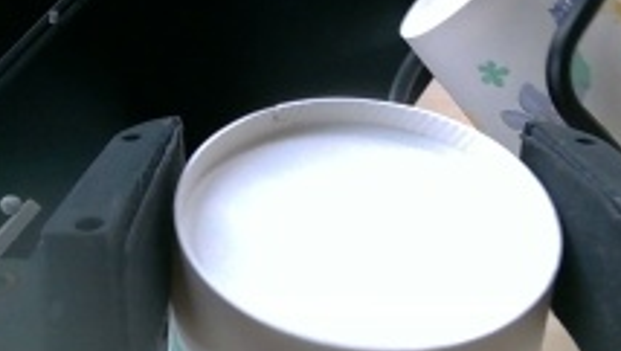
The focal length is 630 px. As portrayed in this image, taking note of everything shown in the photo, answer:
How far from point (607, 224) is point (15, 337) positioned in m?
0.066

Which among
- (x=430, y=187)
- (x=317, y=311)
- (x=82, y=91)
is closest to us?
(x=317, y=311)

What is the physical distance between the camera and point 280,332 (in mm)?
69

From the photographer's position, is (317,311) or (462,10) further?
(462,10)

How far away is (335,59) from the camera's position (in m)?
1.268

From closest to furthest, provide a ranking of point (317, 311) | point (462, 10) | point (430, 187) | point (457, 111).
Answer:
point (317, 311) < point (430, 187) < point (462, 10) < point (457, 111)

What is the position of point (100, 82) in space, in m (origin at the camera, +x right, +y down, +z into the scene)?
(-0.388, -0.172, 1.144)

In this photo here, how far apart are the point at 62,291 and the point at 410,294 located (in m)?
0.039

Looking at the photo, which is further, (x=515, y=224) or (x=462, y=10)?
(x=462, y=10)

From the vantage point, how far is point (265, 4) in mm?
1225

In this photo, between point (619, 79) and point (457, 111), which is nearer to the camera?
point (619, 79)

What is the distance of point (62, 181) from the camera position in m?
1.144

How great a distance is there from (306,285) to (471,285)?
0.020 m

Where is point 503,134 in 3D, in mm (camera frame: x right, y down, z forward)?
(59, -13, 194)

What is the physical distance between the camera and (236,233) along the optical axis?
0.275 ft

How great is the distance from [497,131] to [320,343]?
143mm

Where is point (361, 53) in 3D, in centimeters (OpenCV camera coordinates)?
(10.3, -25.0, 127.8)

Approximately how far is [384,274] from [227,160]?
3.2 cm

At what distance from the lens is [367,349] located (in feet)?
0.221

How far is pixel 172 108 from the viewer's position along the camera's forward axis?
1.188m

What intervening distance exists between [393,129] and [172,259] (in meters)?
0.045

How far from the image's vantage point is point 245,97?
1.225 metres

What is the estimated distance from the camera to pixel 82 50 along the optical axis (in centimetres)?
112.8
